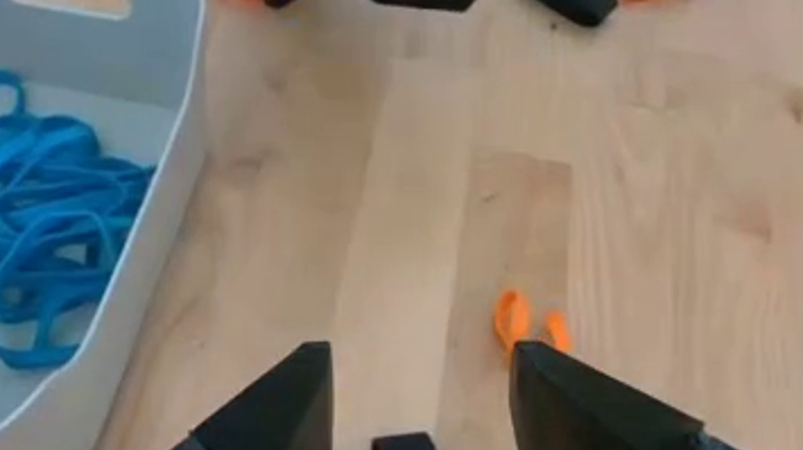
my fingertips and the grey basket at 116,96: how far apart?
278 millimetres

